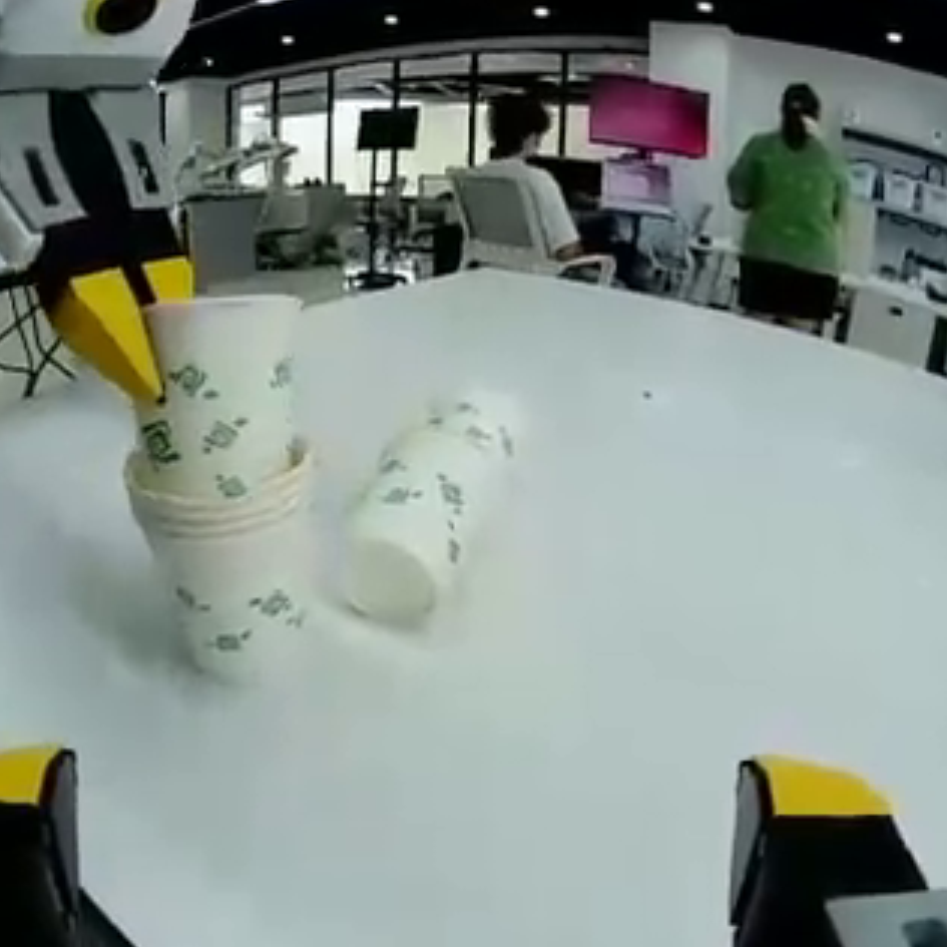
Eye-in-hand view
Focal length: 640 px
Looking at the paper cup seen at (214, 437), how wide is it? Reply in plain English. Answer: A gripper closing on the paper cup seen at (214, 437) needs an opening of about 4.3 centimetres.
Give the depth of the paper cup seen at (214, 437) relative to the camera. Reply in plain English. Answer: The depth of the paper cup seen at (214, 437) is 20.9 centimetres.
